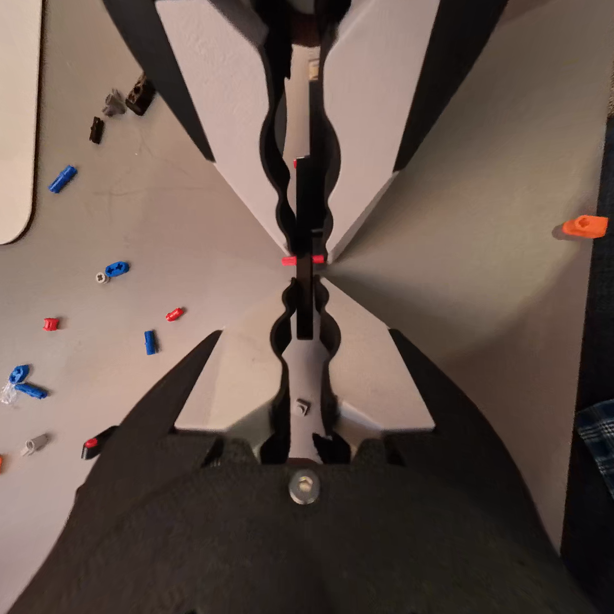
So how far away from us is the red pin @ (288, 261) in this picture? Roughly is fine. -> 6 inches
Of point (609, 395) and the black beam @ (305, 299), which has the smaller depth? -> the black beam @ (305, 299)
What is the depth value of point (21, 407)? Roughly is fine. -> 8 inches
